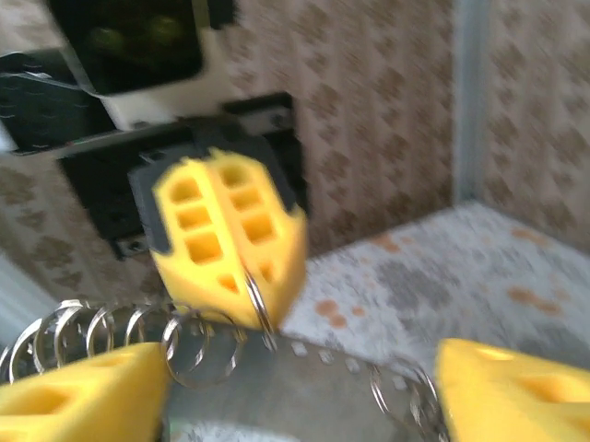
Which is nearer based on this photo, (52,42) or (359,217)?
(52,42)

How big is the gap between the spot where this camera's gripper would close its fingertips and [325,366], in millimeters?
11

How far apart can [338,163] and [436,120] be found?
242 mm

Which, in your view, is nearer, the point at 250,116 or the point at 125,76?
the point at 125,76

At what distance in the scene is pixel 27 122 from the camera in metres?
0.212

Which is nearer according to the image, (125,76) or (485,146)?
(125,76)

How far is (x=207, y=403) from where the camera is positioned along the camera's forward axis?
97 mm

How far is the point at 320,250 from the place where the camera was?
0.837m

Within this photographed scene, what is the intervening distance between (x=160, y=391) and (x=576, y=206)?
2.527ft

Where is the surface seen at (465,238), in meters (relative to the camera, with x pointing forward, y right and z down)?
(0.708, 0.331, 0.036)

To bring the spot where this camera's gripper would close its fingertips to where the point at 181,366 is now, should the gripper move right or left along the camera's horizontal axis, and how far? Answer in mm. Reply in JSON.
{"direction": "left", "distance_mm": 33}

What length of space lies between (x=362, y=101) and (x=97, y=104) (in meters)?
0.598

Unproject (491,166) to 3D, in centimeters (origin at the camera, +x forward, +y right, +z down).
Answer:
(80.3, 43.6, -12.3)

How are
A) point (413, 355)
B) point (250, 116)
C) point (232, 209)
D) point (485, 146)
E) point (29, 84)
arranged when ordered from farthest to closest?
point (485, 146) → point (413, 355) → point (29, 84) → point (250, 116) → point (232, 209)

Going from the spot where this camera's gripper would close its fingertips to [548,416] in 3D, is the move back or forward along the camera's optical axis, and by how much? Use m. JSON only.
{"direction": "back", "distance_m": 0.036}

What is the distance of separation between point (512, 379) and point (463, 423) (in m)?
0.016

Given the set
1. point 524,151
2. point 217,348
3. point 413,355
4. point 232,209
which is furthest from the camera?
point 524,151

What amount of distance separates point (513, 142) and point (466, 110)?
12.1cm

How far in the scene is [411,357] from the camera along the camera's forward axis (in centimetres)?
49.8

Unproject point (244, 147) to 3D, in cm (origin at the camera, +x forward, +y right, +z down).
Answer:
(13.7, -2.0, -2.8)

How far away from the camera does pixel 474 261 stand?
647 millimetres

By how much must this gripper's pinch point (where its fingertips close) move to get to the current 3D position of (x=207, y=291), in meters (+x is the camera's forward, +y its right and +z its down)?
(0.012, -0.028, -0.015)

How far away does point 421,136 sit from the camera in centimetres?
79.5

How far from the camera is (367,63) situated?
691 millimetres

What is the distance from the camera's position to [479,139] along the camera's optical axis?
2.635 feet

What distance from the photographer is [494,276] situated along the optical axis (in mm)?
602

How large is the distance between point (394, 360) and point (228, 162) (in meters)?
0.457
